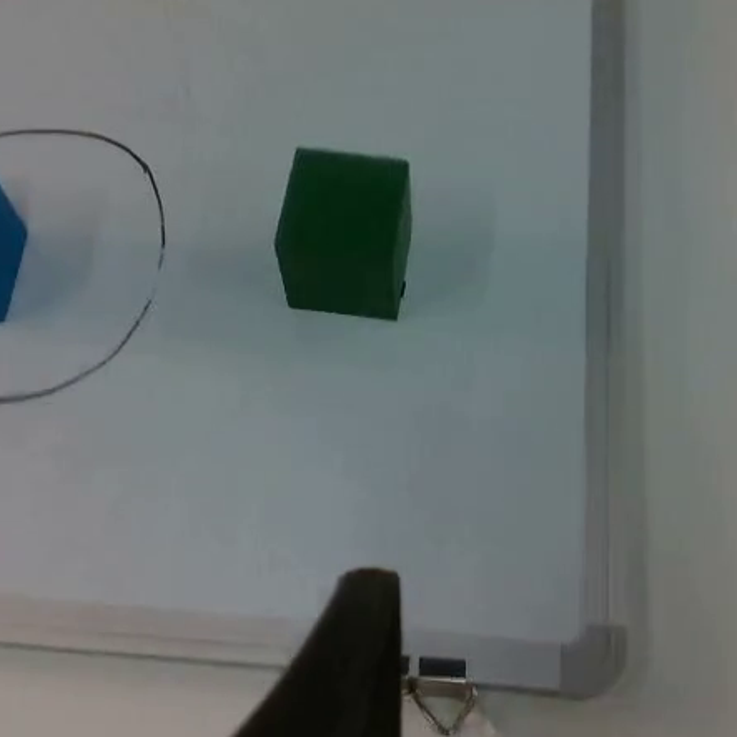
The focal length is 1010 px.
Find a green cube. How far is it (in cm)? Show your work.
Pixel: (345, 228)
Edges: (334, 311), (353, 156)
Size in the image = sqrt((353 - 334)^2 + (311 - 156)^2) = 156 px
True size: about 6.8 cm
Distance = focal length * true size / size in the image = 1010 * 6.8 / 156 = 44.0 cm
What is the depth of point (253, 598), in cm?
39.2
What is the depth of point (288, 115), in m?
0.50
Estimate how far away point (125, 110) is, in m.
0.51
